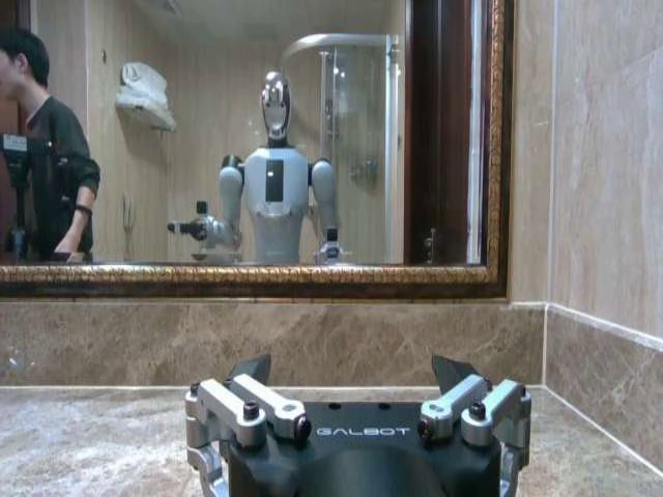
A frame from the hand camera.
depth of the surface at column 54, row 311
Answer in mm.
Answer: 639
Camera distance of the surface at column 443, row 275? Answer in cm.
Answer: 62.4
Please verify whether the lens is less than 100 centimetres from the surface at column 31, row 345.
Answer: yes
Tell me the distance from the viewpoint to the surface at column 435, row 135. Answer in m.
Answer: 1.647
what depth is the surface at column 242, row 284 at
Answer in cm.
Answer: 63.5
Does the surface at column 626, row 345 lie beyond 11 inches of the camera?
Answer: yes
